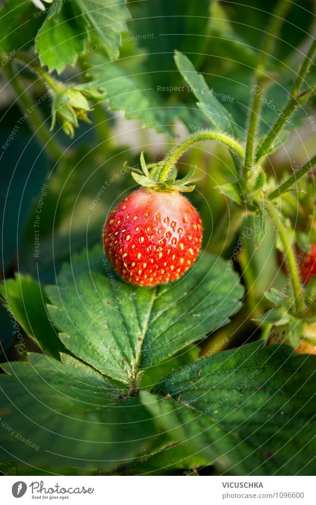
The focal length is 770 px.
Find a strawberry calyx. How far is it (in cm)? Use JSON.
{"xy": [158, 184], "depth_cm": 20.9}
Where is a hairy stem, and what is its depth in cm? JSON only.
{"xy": [288, 256], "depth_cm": 21.1}
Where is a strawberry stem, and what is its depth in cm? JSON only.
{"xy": [192, 141], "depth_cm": 20.4}
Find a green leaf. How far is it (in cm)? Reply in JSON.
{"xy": [139, 313], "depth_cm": 22.5}
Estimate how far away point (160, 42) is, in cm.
29.9
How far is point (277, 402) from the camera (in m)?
0.204
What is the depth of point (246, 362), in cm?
21.0
